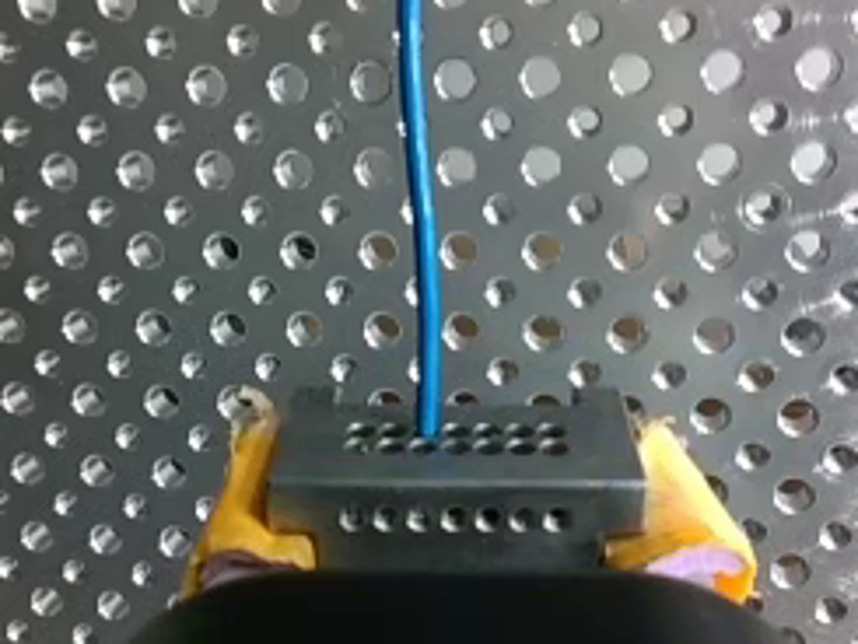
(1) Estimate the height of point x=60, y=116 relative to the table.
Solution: 0 mm
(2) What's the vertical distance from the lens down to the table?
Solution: 247 mm
